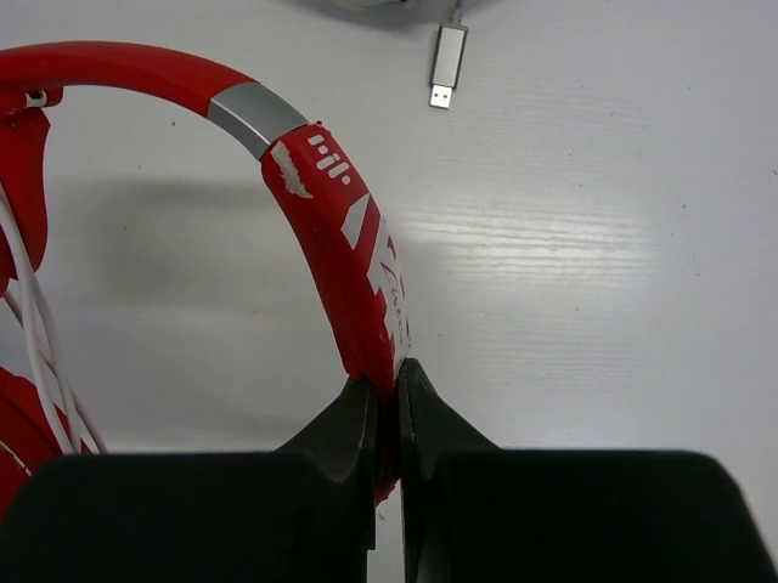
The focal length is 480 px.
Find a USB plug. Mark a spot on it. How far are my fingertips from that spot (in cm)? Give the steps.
Where the fingertips would meet: at (388, 367), depth: about 14.9 cm
USB plug: at (452, 35), depth: about 28.4 cm
Forward = object depth - fingertip depth = 28.4 - 14.9 = 13.5 cm
Right of the fingertips: about 3.6 cm
Down from the fingertips: about -17.8 cm
Total distance = sqrt(forward^2 + right^2 + down^2) = sqrt(13.5^2 + 3.6^2 + (-17.8)^2) = 22.6 cm
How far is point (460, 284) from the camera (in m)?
0.306
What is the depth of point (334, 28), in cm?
29.8
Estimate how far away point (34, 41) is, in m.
0.309
